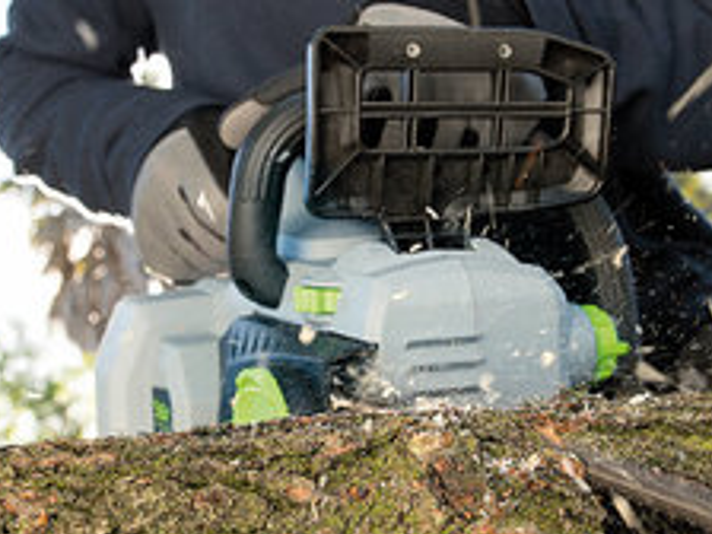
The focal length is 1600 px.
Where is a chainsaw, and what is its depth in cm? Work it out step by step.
Pixel: (395, 246)
Opposite edges: (103, 417), (605, 119)
Apparent size = sqrt((605 - 103)^2 + (417 - 119)^2) = 584 px
Actual size ≈ 26.7 cm
Depth = focal length * actual size / apparent size = 1600 * 26.7 / 584 = 73.2 cm
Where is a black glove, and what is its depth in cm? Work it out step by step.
Pixel: (185, 201)
Opposite edges: (176, 281), (192, 112)
Apparent size = sqrt((192 - 176)^2 + (281 - 112)^2) = 170 px
Actual size ≈ 8.7 cm
Depth = focal length * actual size / apparent size = 1600 * 8.7 / 170 = 81.9 cm
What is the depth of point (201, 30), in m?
0.948
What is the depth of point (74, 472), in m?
0.518
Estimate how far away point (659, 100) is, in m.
0.879
